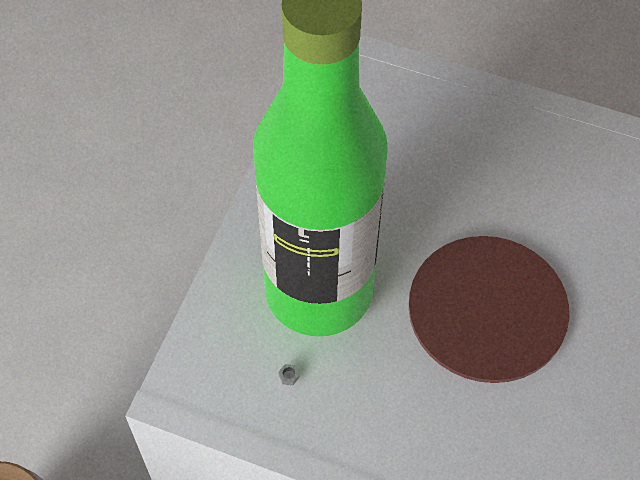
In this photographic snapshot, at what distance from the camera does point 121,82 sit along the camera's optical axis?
104.4cm

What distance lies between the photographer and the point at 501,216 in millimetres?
636

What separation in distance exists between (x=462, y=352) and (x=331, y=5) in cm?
24.2

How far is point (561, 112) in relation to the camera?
0.672 metres

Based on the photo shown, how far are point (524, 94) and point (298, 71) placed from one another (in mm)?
285

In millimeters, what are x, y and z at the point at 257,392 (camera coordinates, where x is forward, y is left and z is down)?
(582, 33, 80)

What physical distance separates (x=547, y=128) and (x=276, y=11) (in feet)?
1.588

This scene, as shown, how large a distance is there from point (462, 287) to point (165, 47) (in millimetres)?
551

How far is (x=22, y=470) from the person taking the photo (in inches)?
28.55

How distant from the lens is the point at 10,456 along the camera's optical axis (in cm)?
86.4

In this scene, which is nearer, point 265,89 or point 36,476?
point 36,476

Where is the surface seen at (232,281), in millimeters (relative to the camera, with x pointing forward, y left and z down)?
(615, 49, 23)

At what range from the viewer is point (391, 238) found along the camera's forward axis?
62.9 centimetres

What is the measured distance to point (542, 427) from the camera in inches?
22.59

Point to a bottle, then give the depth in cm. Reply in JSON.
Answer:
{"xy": [320, 174], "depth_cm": 46.8}

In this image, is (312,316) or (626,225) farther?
(626,225)

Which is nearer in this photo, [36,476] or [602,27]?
[36,476]

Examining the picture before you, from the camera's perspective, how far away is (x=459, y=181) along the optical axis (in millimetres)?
648
